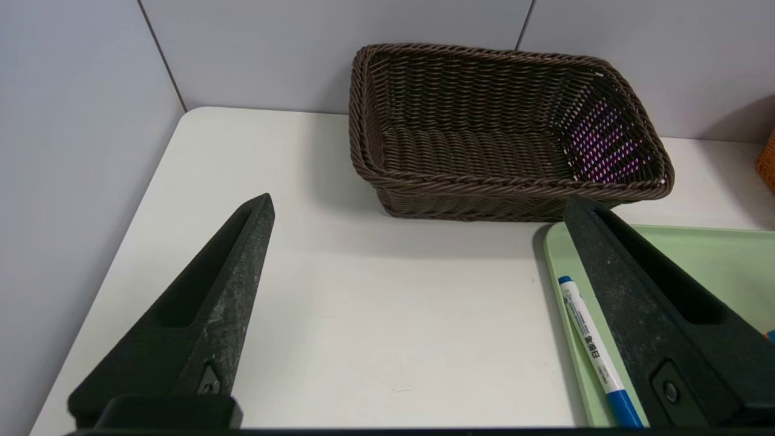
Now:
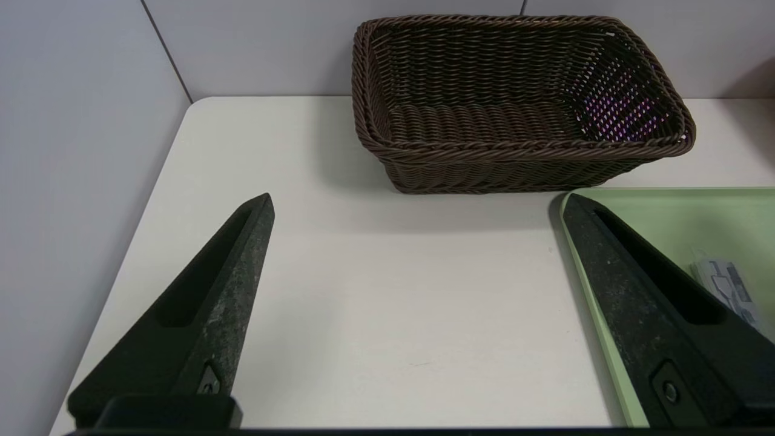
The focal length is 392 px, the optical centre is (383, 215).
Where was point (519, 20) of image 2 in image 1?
[514, 55]
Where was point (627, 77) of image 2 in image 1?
[613, 117]
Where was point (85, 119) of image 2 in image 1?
[79, 129]
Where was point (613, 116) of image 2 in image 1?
[598, 153]
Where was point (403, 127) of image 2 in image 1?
[396, 150]
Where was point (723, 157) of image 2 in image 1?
[698, 197]
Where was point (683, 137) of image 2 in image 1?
[662, 181]
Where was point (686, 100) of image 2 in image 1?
[668, 143]
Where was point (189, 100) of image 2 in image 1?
[183, 108]
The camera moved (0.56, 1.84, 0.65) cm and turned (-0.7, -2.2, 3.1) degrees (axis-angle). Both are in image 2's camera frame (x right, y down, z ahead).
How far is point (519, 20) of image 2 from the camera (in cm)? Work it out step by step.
Match in image 1: (514, 55)
Lens distortion: small
Without the rotation = (514, 55) rotated by (0.7, 2.2, -3.1) degrees = (522, 40)
Shift in y = 40 - 20 = 20 px
Pixels from centre = 40 - 215 = -175 px
Depth = (focal length × move down - pixels from centre × move ahead) / shift = (392 × 1.84 - (-175) × 0.65) / 20 = (721.28 - (-113.75)) / 20 = 835.03 / 20 = 41.8 cm
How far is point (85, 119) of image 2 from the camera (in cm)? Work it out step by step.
Match in image 1: (79, 129)
Lens distortion: small
Without the rotation = (79, 129) rotated by (0.7, 2.2, -3.1) degrees = (98, 142)
Shift in y = 142 - 119 = 23 px
Pixels from centre = 142 - 215 = -73 px
Depth = (focal length × move down - pixels from centre × move ahead) / shift = (392 × 1.84 - (-73) × 0.65) / 23 = (721.28 - (-47.45)) / 23 = 768.73 / 23 = 33.4 cm
